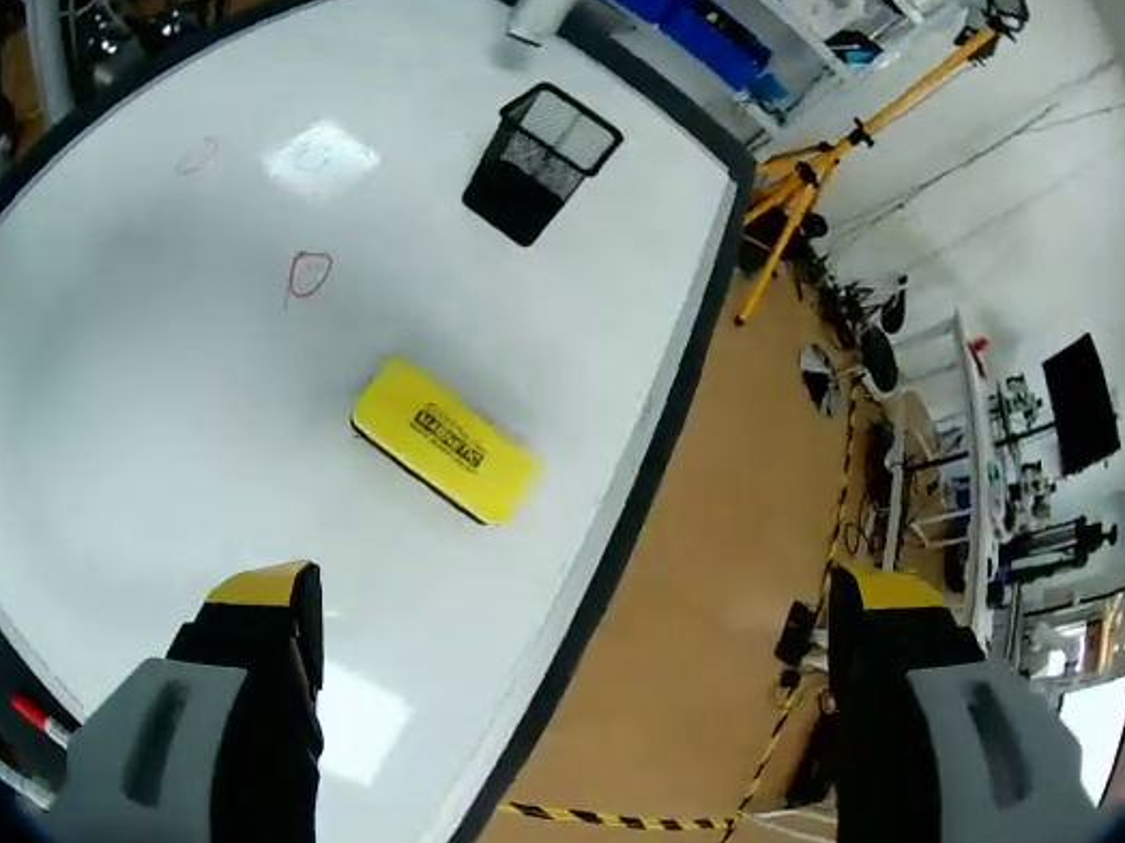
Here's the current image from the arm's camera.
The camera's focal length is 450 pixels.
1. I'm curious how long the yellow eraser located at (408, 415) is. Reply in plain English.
The longest side of the yellow eraser located at (408, 415) is approximately 11.0 cm.
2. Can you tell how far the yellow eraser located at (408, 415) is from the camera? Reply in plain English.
From where the picture was taken, the yellow eraser located at (408, 415) is about 24.1 cm away.
